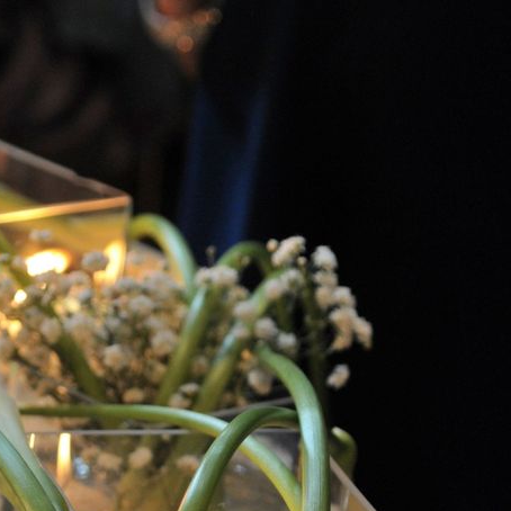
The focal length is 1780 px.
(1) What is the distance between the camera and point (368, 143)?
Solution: 76.1 cm.
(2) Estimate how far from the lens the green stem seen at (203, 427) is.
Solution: 57.0 cm.
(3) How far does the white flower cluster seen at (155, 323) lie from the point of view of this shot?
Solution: 63.2 cm.
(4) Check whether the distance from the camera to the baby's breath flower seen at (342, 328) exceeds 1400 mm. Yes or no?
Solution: No.
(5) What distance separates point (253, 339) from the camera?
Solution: 64.0 cm.
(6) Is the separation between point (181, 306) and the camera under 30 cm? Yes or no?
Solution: No.
